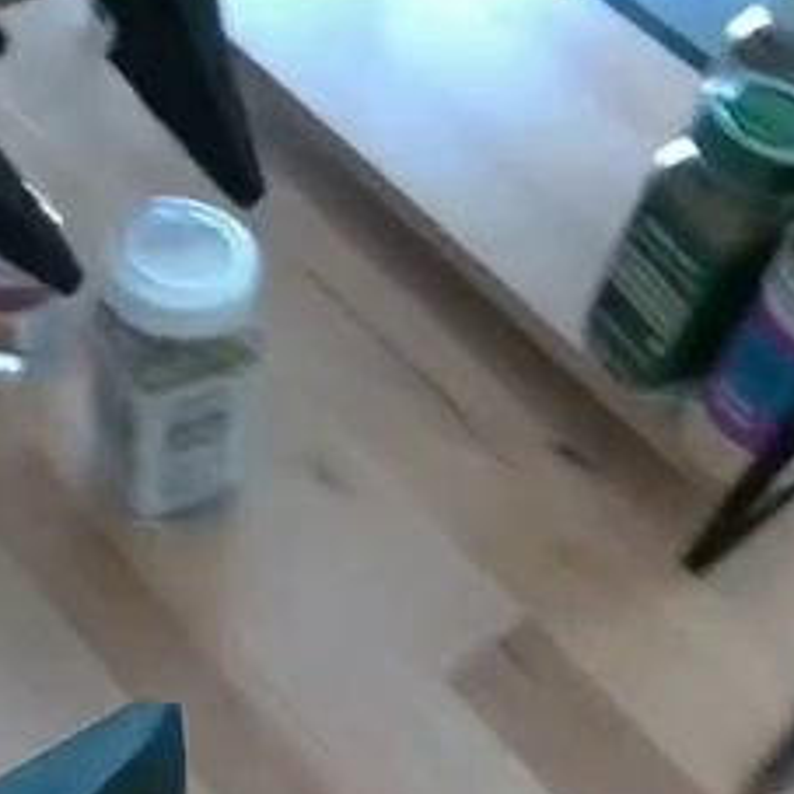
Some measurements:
will need to grip the white-lidded spice jar at (180, 309), how wide is it
Answer in a sentence.
Answer: The true width of the white-lidded spice jar at (180, 309) is 4.6 centimetres.
